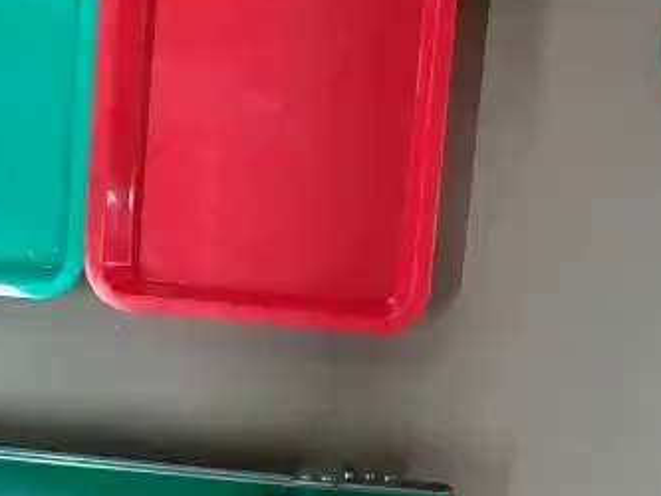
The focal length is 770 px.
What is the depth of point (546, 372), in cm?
60.1
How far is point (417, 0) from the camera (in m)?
0.582
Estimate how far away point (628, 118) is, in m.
0.583
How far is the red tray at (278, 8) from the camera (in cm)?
57.6
